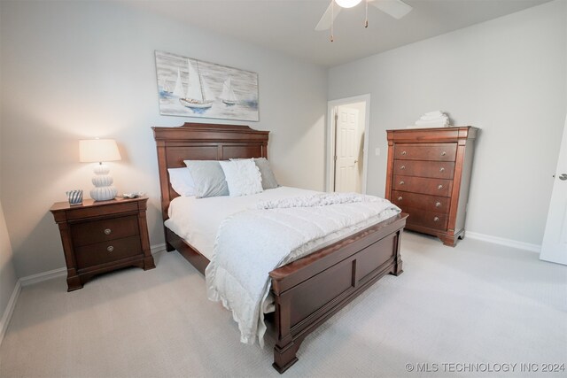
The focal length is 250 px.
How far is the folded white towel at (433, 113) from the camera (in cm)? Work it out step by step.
Edge pixels: (423, 114), (445, 112)
Real size ≈ 27.6 cm
Apparent size = sqrt((445 - 423)^2 + (114 - 112)^2) = 22 px
Distance = focal length * real size / apparent size = 250 * 27.6 / 22 = 313.6 cm
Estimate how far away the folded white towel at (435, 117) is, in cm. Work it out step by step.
Edge pixels: (420, 117), (447, 115)
Real size ≈ 35.1 cm
Apparent size = sqrt((447 - 420)^2 + (117 - 115)^2) = 27 px
Distance = focal length * real size / apparent size = 250 * 35.1 / 27 = 325.0 cm
